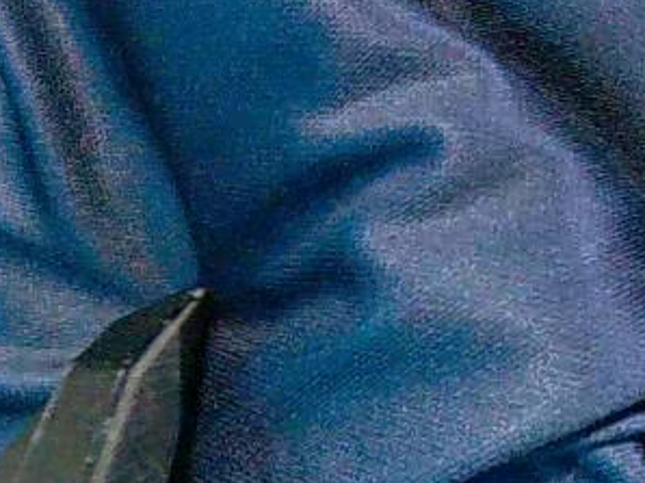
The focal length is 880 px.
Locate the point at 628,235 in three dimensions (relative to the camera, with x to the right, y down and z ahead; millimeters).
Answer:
(35, -1, 97)

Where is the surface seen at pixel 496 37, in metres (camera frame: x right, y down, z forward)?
(0.021, -0.025, 0.104)

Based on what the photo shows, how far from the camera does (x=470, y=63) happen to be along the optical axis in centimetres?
10.0

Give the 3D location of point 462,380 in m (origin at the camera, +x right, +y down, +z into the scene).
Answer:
(0.014, 0.014, 0.088)

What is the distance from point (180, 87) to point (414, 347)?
4.2cm

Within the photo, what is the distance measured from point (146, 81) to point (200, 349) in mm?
33

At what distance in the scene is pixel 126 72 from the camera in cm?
10.9

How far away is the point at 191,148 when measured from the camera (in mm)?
106

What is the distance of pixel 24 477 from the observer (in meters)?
0.08

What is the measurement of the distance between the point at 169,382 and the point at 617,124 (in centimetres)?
5.9

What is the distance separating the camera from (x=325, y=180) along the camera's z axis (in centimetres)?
9.8

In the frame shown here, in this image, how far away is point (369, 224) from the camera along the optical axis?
3.71 inches

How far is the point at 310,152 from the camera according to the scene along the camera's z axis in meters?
0.10

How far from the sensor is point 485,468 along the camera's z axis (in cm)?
8.5

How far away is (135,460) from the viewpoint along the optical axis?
0.08 metres

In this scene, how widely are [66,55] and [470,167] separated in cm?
5.3
